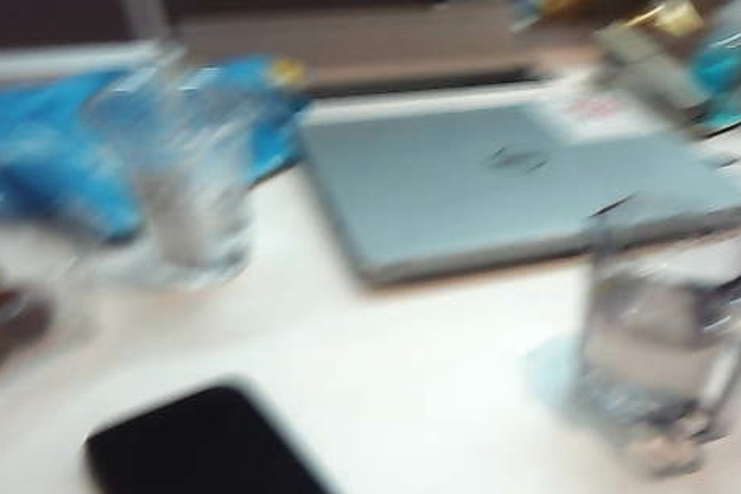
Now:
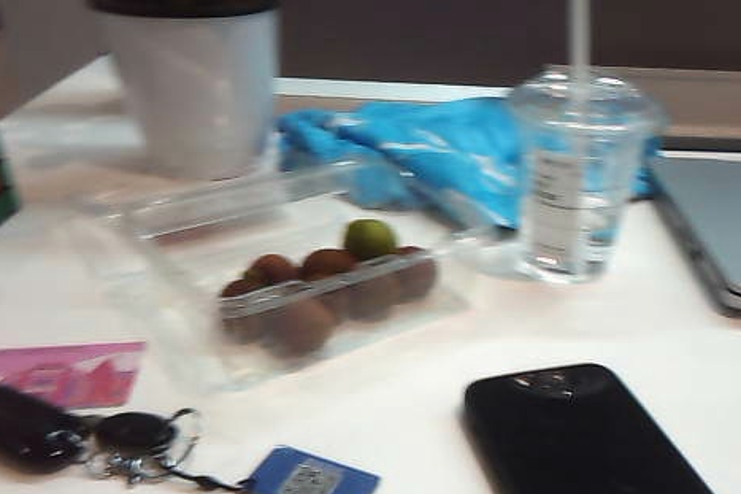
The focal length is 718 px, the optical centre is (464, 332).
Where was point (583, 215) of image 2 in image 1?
[201, 219]
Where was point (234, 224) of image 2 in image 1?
out of view
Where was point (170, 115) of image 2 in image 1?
out of view
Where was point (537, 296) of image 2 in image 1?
[176, 303]
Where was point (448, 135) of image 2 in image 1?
[62, 124]
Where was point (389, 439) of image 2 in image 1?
out of view
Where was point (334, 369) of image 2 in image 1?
out of view
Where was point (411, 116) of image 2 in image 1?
[14, 106]
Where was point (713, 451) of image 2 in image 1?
[348, 439]
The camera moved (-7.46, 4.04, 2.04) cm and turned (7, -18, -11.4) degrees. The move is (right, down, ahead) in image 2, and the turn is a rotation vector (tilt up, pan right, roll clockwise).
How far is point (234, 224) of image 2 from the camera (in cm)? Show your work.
Match in image 1: out of view, so can't triangulate
Depth by eye ≈ 49.2 cm
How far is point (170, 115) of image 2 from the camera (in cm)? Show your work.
Match in image 1: out of view, so can't triangulate
Depth by eye ≈ 53.3 cm
